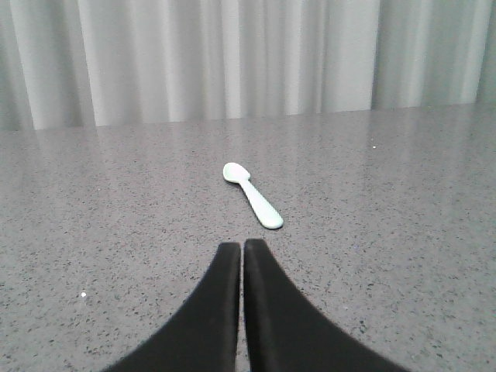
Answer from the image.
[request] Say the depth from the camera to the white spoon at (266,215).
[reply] Somewhere near 38.3 cm.
